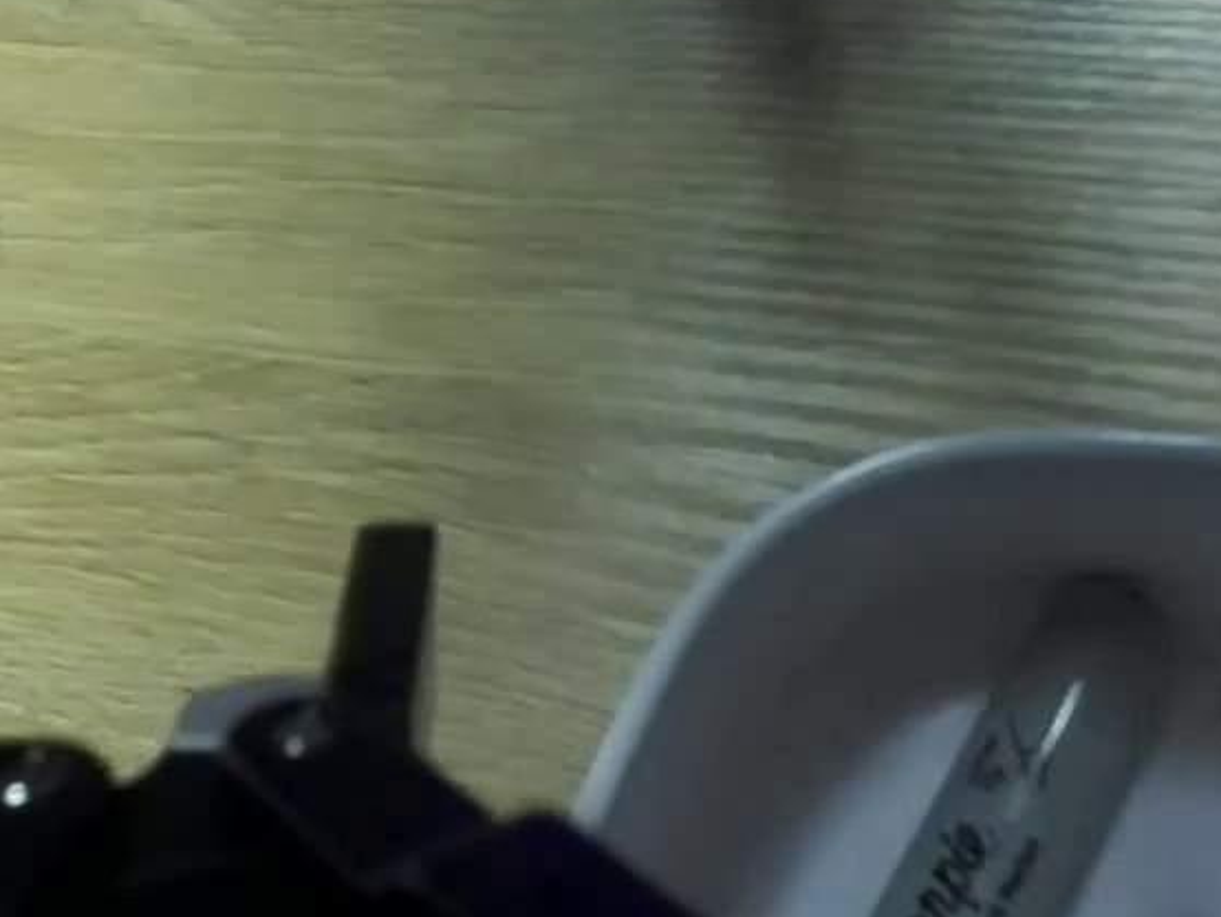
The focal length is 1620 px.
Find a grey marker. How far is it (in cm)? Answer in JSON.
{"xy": [1014, 796], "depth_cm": 21.3}
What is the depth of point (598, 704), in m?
0.254
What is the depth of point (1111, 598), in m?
0.221
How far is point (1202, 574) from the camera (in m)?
0.200
